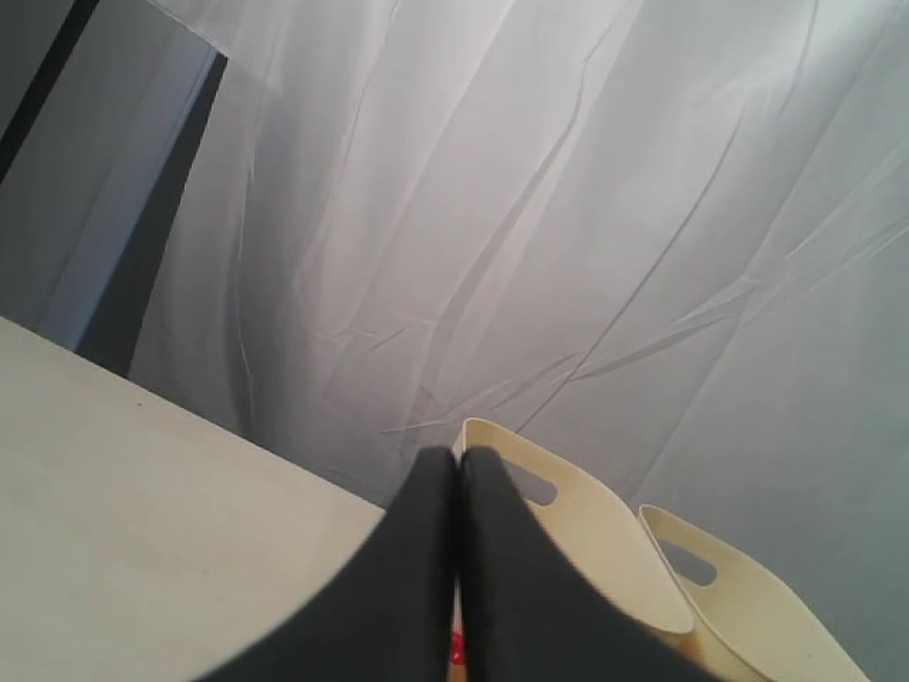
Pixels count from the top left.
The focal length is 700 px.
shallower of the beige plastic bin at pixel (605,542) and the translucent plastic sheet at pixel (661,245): The beige plastic bin
